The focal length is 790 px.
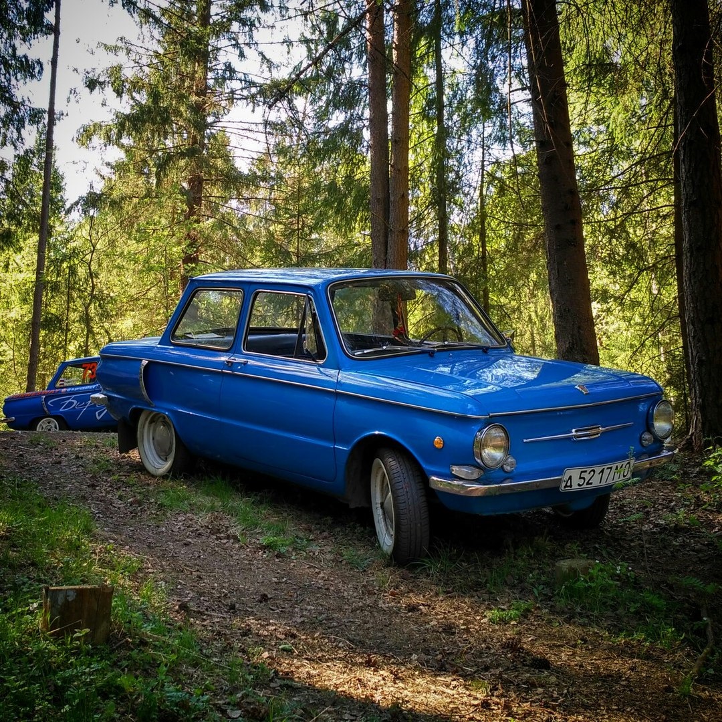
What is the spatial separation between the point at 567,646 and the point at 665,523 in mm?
2424

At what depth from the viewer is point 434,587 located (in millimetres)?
4855

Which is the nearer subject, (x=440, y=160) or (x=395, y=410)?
(x=395, y=410)

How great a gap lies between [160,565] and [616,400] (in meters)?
3.10

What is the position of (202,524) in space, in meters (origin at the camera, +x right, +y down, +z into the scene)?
(-1.20, 1.24, 5.99)

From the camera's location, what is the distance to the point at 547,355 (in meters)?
21.5

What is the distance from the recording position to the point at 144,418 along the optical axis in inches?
300

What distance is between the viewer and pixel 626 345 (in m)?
26.0

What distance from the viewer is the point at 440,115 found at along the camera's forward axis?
16.7 meters

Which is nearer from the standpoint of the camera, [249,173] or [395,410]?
[395,410]

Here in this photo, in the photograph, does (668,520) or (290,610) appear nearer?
(290,610)

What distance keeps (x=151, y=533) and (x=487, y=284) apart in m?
12.0

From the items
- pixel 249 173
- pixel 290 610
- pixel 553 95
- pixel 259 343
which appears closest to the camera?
pixel 290 610

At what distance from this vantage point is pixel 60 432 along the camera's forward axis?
10.8 meters

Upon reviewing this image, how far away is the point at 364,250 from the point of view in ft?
59.4

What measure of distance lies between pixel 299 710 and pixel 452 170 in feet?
46.2

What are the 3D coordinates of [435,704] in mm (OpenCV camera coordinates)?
(326, 1505, 3453)

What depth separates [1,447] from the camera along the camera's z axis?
28.6 feet

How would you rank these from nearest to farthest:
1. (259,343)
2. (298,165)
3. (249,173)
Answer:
(259,343), (298,165), (249,173)

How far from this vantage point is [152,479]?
738cm

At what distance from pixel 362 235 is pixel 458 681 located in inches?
661

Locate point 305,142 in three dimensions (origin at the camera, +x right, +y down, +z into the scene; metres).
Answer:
(-1.14, -4.47, 16.16)

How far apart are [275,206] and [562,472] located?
1768cm
